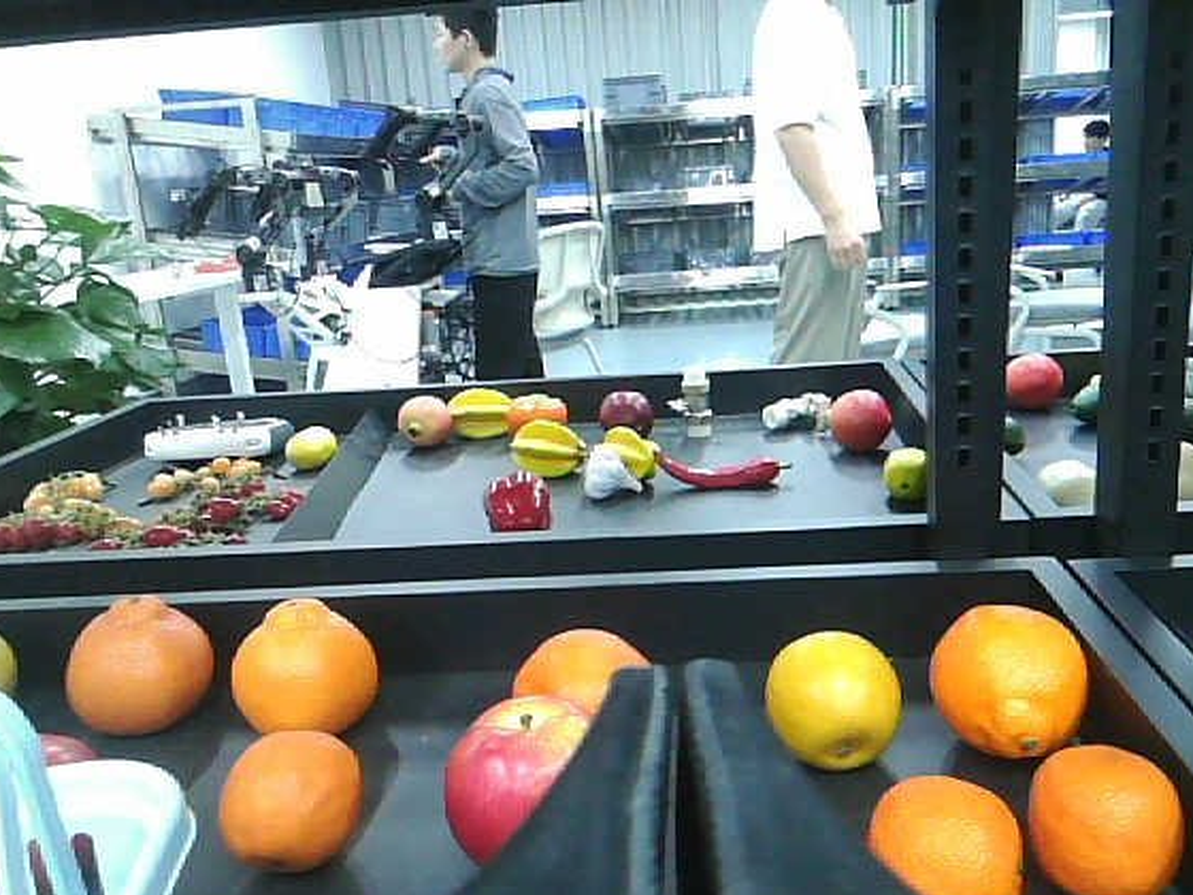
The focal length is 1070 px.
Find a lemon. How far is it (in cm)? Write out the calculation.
Location: (834, 691)
Edge pixels: (832, 631), (832, 770)
Size in the image = 770 - 631 = 139 px
Real size: about 8.4 cm
Depth = focal length * real size / size in the image = 1070 * 8.4 / 139 = 64.7 cm
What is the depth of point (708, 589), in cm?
82.1
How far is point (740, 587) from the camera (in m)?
0.820
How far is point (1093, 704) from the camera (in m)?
0.659
